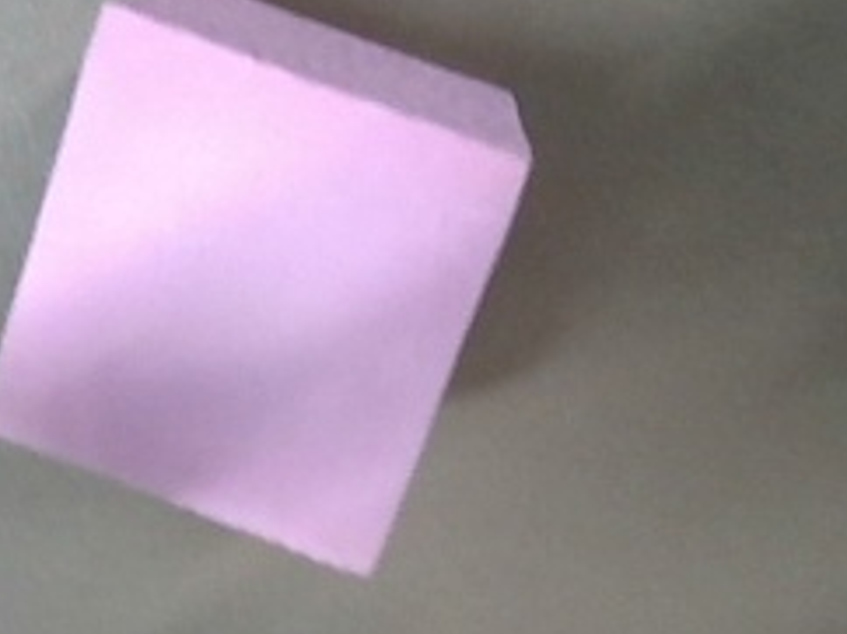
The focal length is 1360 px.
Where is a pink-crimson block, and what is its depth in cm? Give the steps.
Position in the image: (281, 197)
Endpoints: (46, 192), (461, 343)
Size in pixels = √((461 − 46)² + (343 − 192)²) = 442 px
Physical size ≈ 5.9 cm
Depth = focal length × physical size / size in pixels = 1360 × 5.9 / 442 = 18.2 cm
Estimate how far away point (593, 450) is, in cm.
24.1
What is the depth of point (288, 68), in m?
0.178
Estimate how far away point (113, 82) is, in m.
0.180
